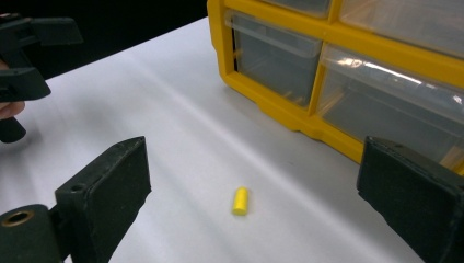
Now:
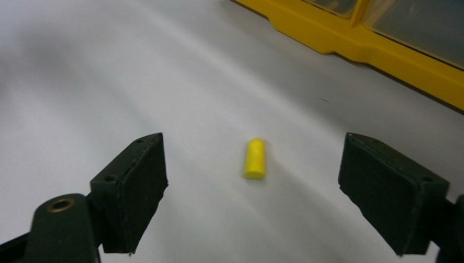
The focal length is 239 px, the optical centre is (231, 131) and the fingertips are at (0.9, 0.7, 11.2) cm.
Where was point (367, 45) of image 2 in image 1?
[317, 128]
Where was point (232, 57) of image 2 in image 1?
[229, 128]
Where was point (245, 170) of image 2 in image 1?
[233, 208]
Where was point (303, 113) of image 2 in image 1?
[277, 171]
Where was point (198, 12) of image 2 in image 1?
[206, 94]
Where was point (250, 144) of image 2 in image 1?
[237, 190]
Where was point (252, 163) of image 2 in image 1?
[237, 203]
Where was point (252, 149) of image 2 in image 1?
[238, 193]
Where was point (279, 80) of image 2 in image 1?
[261, 147]
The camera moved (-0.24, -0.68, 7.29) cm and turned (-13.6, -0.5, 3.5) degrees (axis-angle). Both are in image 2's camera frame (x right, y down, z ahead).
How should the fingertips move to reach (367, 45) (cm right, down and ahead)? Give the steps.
Same point in image 1: (317, 128)
Lens distortion: small
Corrected for the turn = (317, 128) rotated by (13.6, 0.5, -3.5) degrees = (320, 64)
Parallax in x = 320 - 367 = -47 px
Pixels from centre = 320 - 231 = 89 px
Depth = (focal length · move right - pixels from centre · move ahead) / parallax = (239 · (-0.24) - 89 · 7.29) / (-47) = (-57.36 - 648.81) / (-47) = -706.17 / (-47) = 15.0 cm
Right of the camera = (x - centre x) · depth / focal length = (367 - 231) · 15.0 / 239 = 8.5 cm
Down from the camera = (y - centre y) · depth / focal length = (45 - 131) · 15.0 / 239 = -5.4 cm
Offset = (right, down, depth) - fingertips = (8.5, -5.4, 15.0) - (0.9, 0.7, 11.2) = (7.6, -6.1, 3.8) cm
If I closed now, would that point be between the fingertips? no
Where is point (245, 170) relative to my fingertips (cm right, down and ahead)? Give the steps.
Same point in image 1: (233, 208)
Lens distortion: small
Corrected for the turn = (233, 208) rotated by (13.6, 0.5, -3.5) degrees = (238, 149)
Parallax in y = 149 - 170 = -21 px
Pixels from centre = 149 - 131 = 18 px
Depth = (focal length · move down - pixels from centre · move ahead) / parallax = (239 · (-0.68) - 18 · 7.29) / (-21) = (-162.52 - 131.22) / (-21) = -293.74 / (-21) = 14.0 cm
Right of the camera = (x - centre x) · depth / focal length = (245 - 231) · 14.0 / 239 = 0.8 cm
Down from the camera = (y - centre y) · depth / focal length = (170 - 131) · 14.0 / 239 = 2.3 cm
Offset = (right, down, depth) - fingertips = (0.8, 2.3, 14.0) - (0.9, 0.7, 11.2) = (-0.1, 1.6, 2.8) cm
If I closed now, would that point be between the fingertips? no
